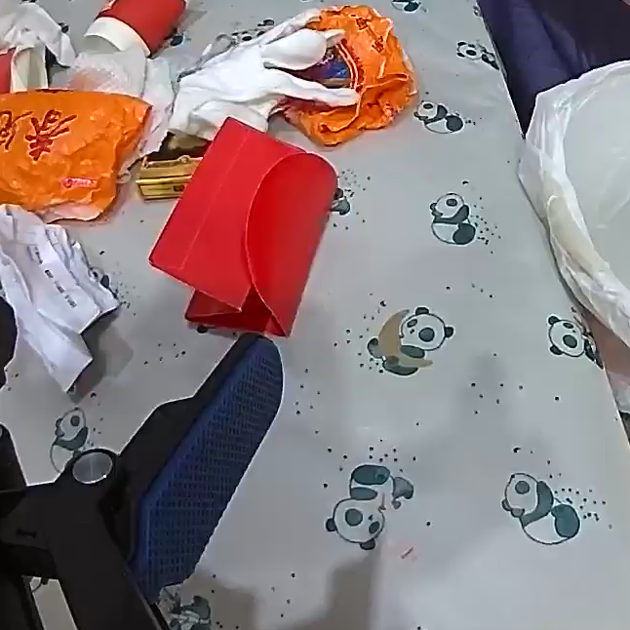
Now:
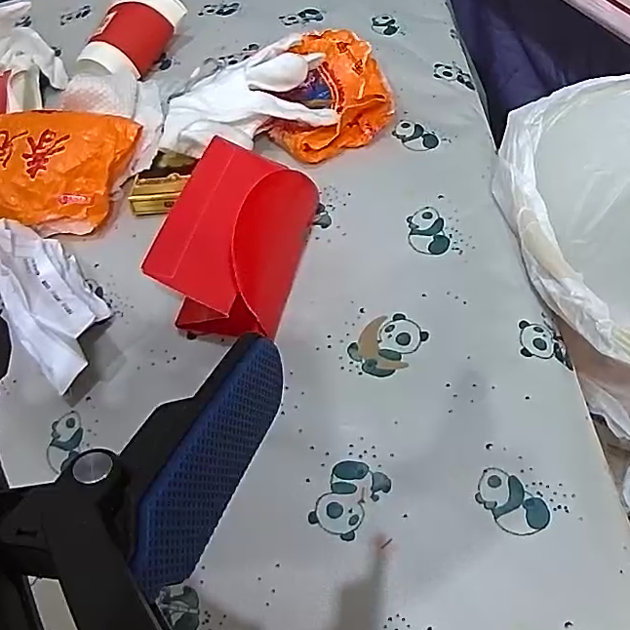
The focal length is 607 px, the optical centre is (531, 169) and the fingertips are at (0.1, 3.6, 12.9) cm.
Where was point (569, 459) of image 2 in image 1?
[599, 464]
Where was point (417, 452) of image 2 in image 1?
[438, 452]
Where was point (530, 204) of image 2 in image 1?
[559, 191]
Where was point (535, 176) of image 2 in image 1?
[565, 162]
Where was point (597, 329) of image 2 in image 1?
out of view
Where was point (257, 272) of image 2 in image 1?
[271, 261]
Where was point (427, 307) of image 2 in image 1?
[451, 301]
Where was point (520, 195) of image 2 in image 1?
[549, 182]
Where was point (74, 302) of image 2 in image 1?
[78, 294]
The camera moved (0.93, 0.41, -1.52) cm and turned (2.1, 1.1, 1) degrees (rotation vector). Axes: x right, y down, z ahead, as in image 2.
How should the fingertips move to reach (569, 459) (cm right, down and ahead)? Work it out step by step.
In image 1: (599, 464)
Lens distortion: significant, but it mostly cancels in the depth
With the camera's turn undone = (599, 464) rotated by (-2.1, -1.1, -1) degrees = (594, 490)
Disparity in y = 490 - 459 = 31 px
Pixels from centre = 490 - 169 = 321 px
Depth = (focal length * move down - pixels from centre * move ahead) / disparity = (607 * 0.41 - 321 * (-1.52)) / 31 = (248.87 - (-487.92)) / 31 = 736.79 / 31 = 23.8 cm
Right of the camera ~ 1.6 cm
Down from the camera ~ 12.4 cm
From the fingertips = (right, down, depth) - fingertips = (1.6, 12.4, 23.8) - (0.1, 3.6, 12.9) = (1.5, 8.8, 10.9) cm
Is that point where the fingertips would close? no
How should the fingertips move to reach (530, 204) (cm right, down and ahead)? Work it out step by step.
In image 1: (559, 191)
Lens distortion: small
With the camera's turn undone = (559, 191) rotated by (-2.1, -1.1, -1) degrees = (548, 213)
Disparity in x = 548 - 530 = 18 px
Pixels from centre = 548 - 531 = 17 px
Depth = (focal length * move right - pixels from centre * move ahead) / disparity = (607 * 0.93 - 17 * (-1.52)) / 18 = (564.51 - (-25.84)) / 18 = 590.35 / 18 = 32.8 cm
Right of the camera = (x - centre x) * depth / focal length = (530 - 531) * 32.8 / 607 = -0.1 cm
Down from the camera = (y - centre y) * depth / focal length = (204 - 169) * 32.8 / 607 = 1.9 cm
From the fingertips = (right, down, depth) - fingertips = (-0.1, 1.9, 32.8) - (0.1, 3.6, 12.9) = (-0.2, -1.7, 19.9) cm
Is that point where the fingertips would close? no
